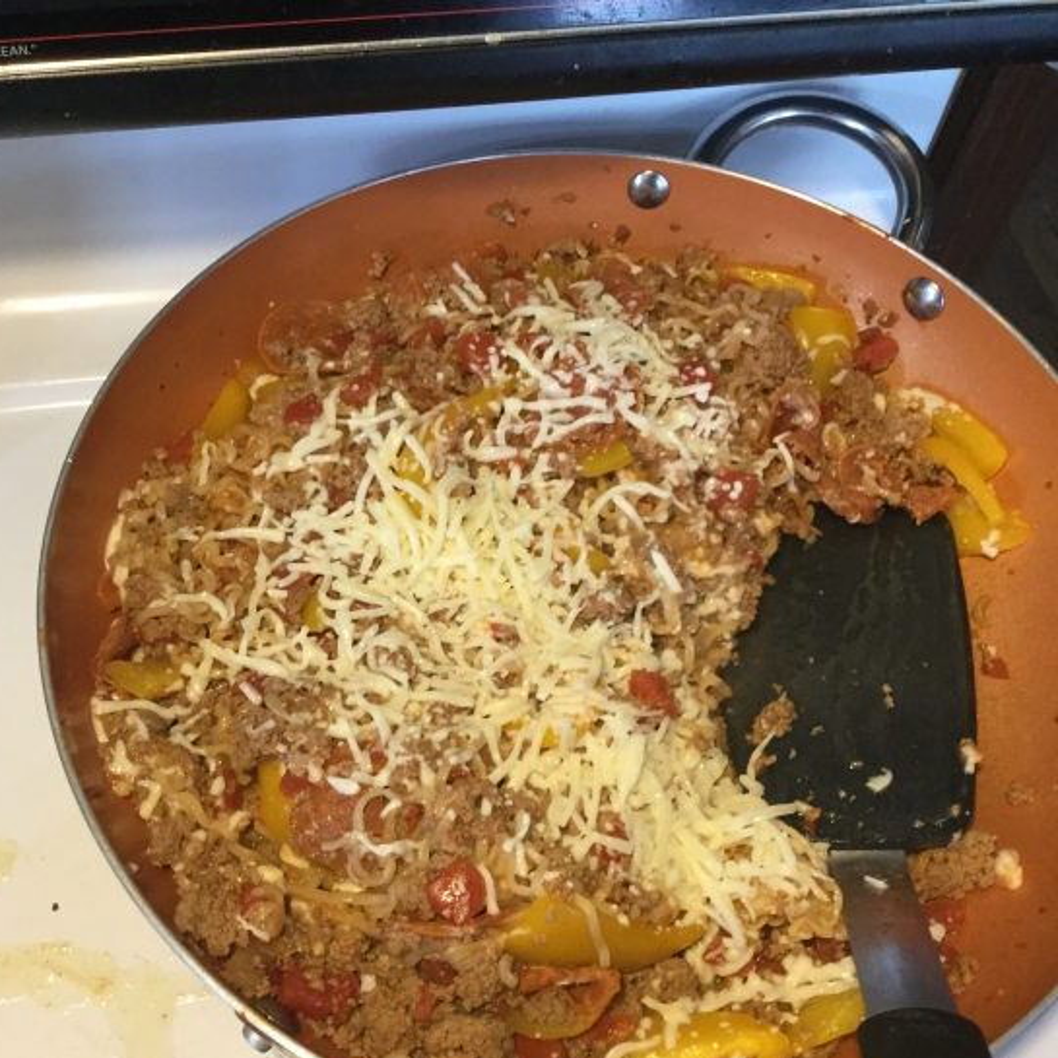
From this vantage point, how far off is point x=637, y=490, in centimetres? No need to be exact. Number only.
45
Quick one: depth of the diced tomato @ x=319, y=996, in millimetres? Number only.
415
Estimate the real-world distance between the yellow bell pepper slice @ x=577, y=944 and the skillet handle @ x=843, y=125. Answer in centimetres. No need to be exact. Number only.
26
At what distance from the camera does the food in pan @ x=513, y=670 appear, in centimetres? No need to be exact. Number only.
43
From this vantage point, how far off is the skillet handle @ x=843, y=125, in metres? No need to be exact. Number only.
0.47
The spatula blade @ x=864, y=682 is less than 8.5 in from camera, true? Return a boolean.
False
